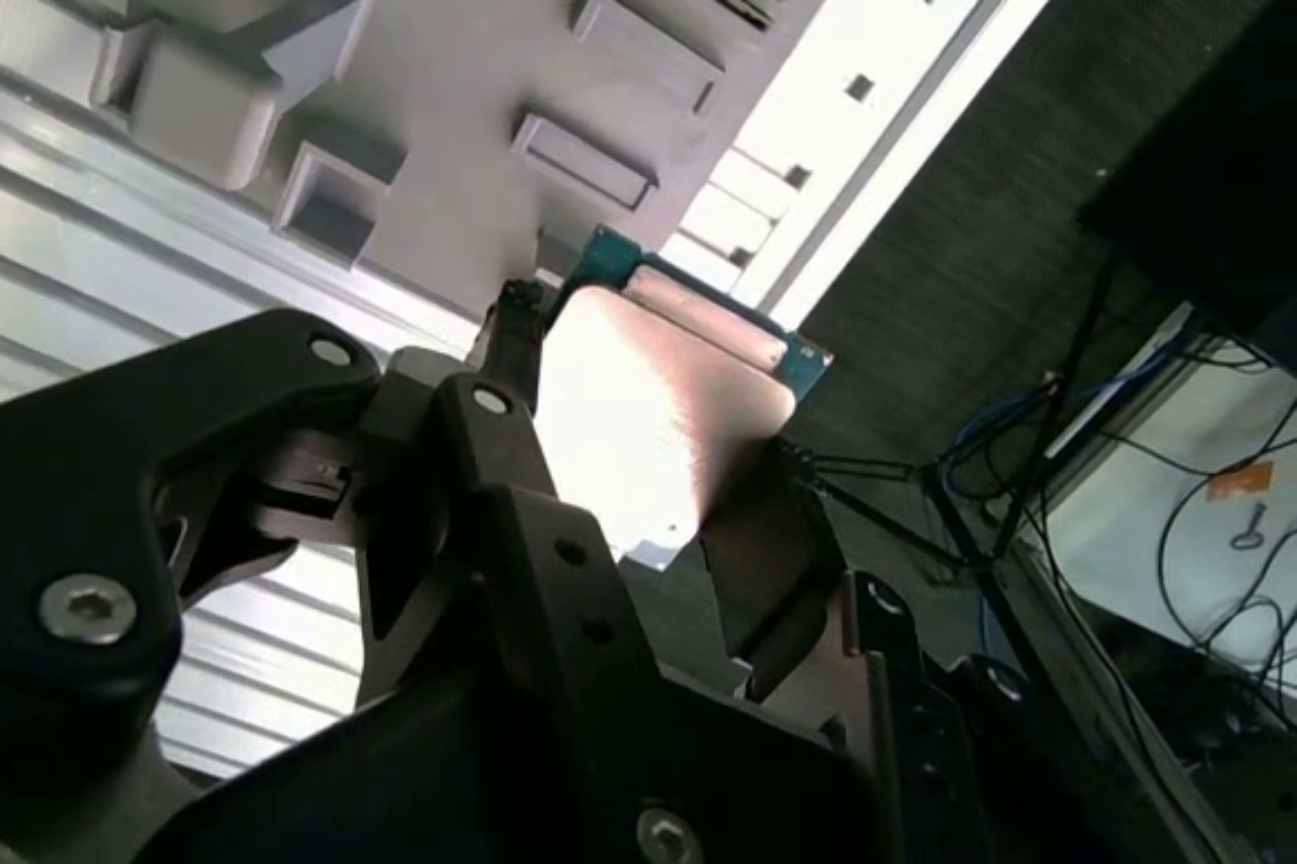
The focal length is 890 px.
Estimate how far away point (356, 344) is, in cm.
10.7
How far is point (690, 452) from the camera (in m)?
0.148
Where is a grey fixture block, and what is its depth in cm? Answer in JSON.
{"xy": [550, 148], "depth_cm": 33.6}
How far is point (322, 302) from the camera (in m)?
0.391
